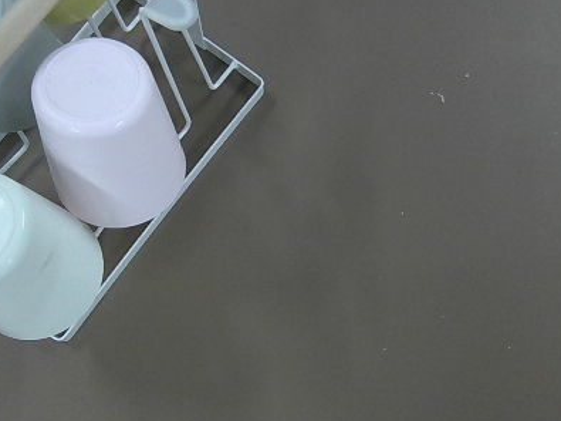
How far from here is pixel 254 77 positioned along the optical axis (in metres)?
0.480

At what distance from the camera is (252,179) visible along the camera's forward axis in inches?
18.48

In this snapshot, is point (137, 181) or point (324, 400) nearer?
point (137, 181)

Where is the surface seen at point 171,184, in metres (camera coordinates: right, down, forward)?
(-0.061, -0.015, 0.370)

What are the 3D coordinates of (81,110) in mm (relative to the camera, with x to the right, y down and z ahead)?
(-92, -46, 307)

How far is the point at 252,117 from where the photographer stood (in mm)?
481

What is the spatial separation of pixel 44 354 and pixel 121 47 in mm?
224

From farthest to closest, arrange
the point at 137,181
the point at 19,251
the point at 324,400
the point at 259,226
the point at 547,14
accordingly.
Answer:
the point at 547,14 → the point at 259,226 → the point at 324,400 → the point at 137,181 → the point at 19,251

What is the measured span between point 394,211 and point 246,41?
0.542ft

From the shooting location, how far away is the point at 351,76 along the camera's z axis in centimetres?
49.1

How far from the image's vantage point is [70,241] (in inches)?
13.04

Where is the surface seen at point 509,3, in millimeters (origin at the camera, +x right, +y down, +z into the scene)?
(171, -155, 510)

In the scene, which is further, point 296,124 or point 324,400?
point 296,124

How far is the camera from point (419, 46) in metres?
0.499

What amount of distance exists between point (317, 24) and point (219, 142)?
0.118 m

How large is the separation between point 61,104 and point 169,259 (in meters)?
0.170

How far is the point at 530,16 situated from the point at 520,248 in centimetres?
17.8

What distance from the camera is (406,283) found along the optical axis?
0.455m

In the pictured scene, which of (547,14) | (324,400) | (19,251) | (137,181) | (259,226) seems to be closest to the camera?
(19,251)

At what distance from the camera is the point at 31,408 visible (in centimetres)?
42.5

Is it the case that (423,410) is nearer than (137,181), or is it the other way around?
(137,181)

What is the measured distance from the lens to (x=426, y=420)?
43.2cm

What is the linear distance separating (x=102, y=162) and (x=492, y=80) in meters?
0.305
